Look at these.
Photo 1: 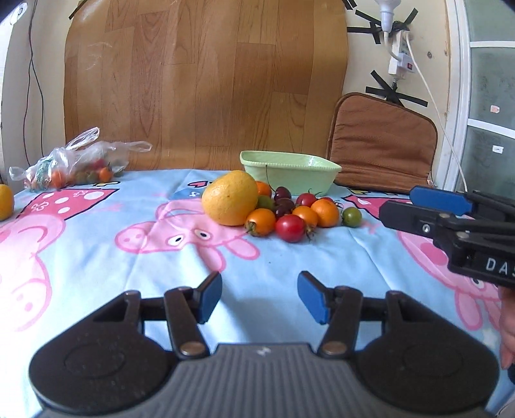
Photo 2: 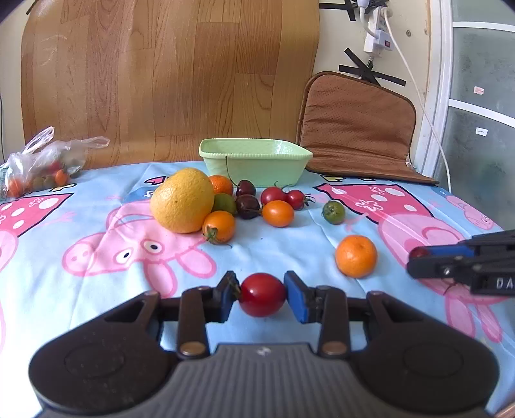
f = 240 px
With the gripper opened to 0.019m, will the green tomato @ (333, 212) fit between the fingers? no
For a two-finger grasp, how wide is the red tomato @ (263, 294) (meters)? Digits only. 0.026
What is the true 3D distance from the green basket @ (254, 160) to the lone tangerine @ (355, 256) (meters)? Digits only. 0.201
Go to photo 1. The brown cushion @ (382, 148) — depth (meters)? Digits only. 0.583
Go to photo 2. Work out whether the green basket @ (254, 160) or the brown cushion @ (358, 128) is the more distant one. brown cushion
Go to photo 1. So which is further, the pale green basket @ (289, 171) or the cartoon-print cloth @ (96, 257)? pale green basket
